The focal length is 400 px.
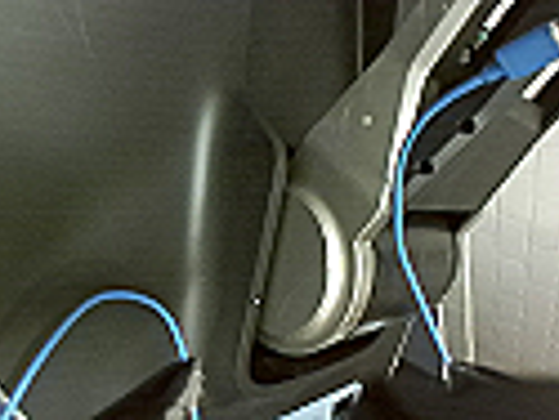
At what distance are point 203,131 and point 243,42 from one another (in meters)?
0.073

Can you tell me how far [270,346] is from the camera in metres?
0.291

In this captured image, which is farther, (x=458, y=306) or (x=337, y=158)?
(x=458, y=306)

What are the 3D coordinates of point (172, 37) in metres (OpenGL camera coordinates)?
(-0.067, 0.108, -0.249)

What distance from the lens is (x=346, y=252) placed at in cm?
24.7

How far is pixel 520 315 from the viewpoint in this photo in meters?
1.288

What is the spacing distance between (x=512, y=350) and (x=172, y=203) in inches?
59.69

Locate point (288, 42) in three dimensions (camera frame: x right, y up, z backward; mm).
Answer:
(7, 151, -367)

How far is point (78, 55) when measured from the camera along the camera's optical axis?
211 millimetres

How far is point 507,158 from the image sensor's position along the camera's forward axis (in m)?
0.279

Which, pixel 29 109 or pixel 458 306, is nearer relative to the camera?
pixel 29 109

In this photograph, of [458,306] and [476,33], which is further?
[458,306]

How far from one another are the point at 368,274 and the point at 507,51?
0.136m

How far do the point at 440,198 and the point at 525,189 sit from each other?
2.989 ft

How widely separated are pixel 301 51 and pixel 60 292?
29.4 cm

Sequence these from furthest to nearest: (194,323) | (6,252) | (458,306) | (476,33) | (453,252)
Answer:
1. (458,306)
2. (453,252)
3. (194,323)
4. (476,33)
5. (6,252)

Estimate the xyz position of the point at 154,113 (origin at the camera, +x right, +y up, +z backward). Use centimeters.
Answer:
(-7.8, 6.0, -24.7)

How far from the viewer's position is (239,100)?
0.912 feet

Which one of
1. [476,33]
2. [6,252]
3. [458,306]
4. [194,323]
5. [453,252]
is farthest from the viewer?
[458,306]

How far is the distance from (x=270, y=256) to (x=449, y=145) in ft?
0.432

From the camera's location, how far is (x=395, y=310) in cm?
29.5

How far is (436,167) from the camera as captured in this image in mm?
232

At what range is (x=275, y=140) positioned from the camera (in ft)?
0.869
